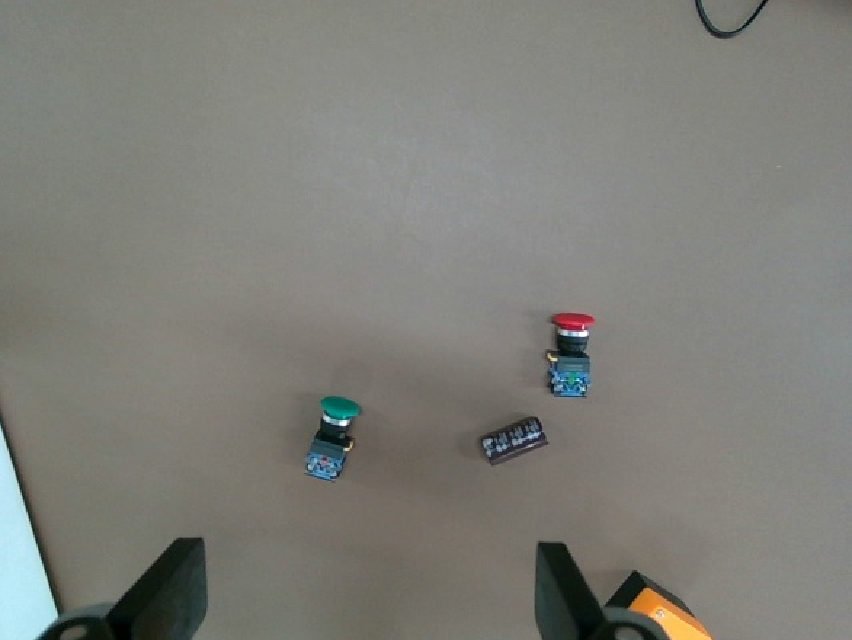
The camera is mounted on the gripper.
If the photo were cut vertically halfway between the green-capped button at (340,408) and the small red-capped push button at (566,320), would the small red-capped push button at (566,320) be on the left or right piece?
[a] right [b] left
a

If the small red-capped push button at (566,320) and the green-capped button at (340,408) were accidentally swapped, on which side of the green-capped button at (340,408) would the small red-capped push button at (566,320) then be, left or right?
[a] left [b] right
a

